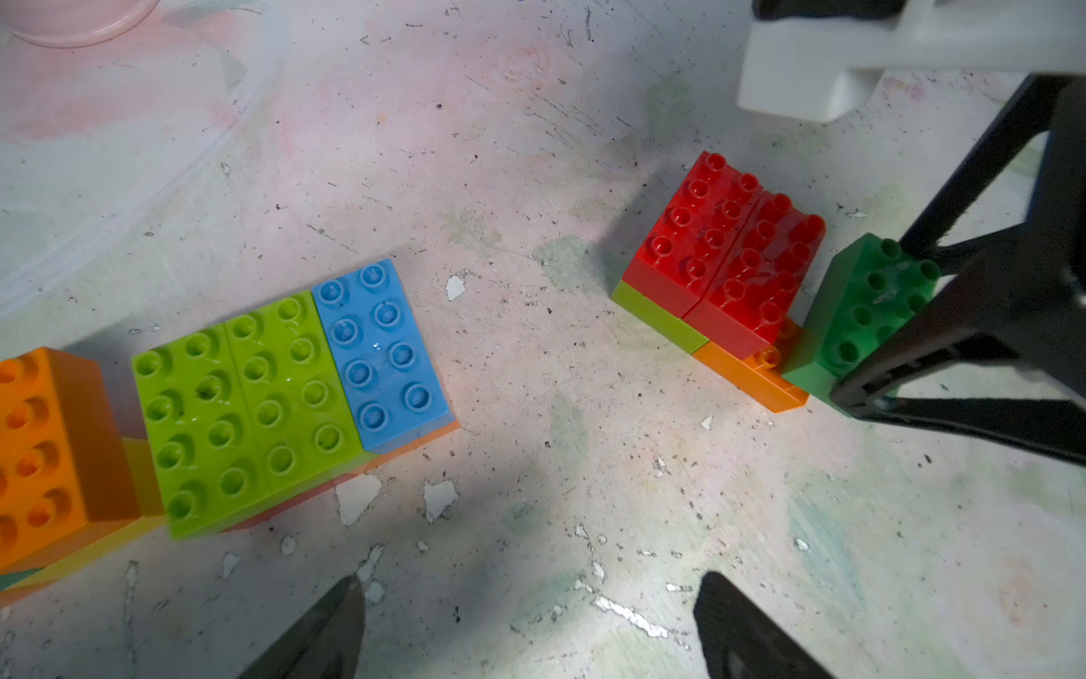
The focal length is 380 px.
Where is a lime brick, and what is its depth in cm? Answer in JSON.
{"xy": [657, 318], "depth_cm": 18.0}
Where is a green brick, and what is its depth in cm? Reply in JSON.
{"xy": [863, 306], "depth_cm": 14.1}
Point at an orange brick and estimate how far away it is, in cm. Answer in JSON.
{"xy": [759, 377], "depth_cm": 16.8}
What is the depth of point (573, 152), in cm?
21.2
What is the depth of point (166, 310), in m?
0.179
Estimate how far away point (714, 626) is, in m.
0.083
